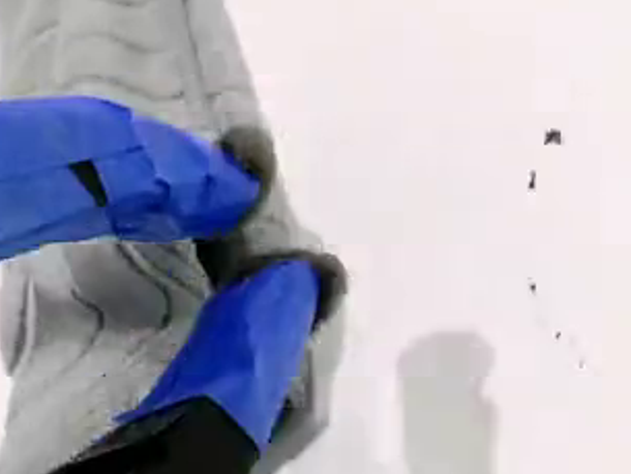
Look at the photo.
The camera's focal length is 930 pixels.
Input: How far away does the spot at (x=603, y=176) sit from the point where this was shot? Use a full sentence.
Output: The distance from the camera to the spot at (x=603, y=176) is 14.3 centimeters.
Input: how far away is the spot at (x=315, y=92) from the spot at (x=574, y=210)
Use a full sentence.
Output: The actual distance between the spot at (x=574, y=210) and the spot at (x=315, y=92) is close to 7.6 centimeters.
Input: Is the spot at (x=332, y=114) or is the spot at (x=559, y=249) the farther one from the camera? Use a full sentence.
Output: As for the spot at (x=332, y=114) and the spot at (x=559, y=249), the farther away is the spot at (x=332, y=114).
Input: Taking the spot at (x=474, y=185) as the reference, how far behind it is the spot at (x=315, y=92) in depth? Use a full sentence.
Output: The front-to-back separation from the spot at (x=474, y=185) back to the spot at (x=315, y=92) is 4.1 centimeters.
